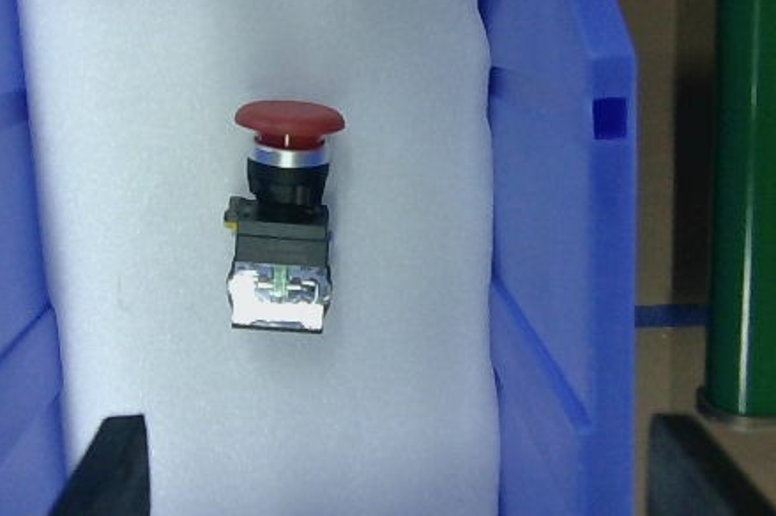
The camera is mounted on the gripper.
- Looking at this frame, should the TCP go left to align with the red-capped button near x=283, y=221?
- Yes.
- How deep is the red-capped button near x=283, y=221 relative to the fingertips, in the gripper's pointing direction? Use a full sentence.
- Along the gripper's pointing direction, the red-capped button near x=283, y=221 lies ahead of the fingertips by 12.6 cm.
